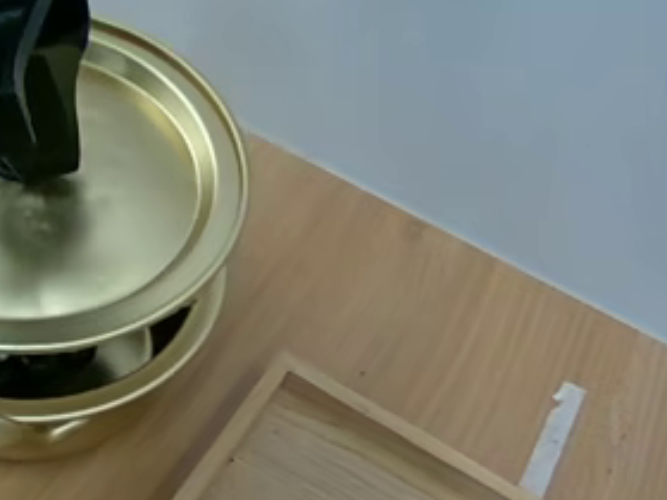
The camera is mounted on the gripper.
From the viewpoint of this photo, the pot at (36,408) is 31.4 centimetres away.
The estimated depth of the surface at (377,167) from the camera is 53.6 centimetres.
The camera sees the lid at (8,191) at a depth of 32.2 centimetres.
